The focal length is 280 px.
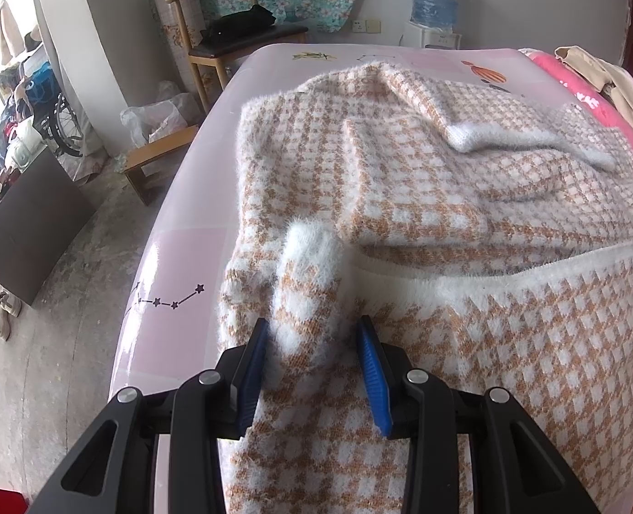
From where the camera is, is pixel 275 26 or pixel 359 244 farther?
pixel 275 26

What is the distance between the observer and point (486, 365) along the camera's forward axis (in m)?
0.098

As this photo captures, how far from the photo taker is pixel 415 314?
4.55 inches

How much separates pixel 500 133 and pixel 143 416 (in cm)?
24.8

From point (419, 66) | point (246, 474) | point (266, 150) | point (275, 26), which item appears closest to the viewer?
point (246, 474)

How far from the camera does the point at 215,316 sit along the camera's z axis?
14.4 cm

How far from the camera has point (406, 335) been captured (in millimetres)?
113

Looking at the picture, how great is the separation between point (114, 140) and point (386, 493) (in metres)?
1.643

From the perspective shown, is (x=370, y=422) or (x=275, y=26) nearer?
(x=370, y=422)

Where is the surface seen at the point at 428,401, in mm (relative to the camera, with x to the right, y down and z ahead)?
(31, 39, 65)

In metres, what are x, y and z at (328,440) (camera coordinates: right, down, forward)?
(0.005, 0.072, 0.094)

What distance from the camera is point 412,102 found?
0.655 ft

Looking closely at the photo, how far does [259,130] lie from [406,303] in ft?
0.544

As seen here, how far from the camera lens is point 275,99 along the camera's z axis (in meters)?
0.208

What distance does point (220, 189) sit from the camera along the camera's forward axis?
19.8 centimetres

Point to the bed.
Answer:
(184,249)

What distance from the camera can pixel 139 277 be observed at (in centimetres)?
16.7

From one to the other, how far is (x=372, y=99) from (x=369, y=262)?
0.189 metres
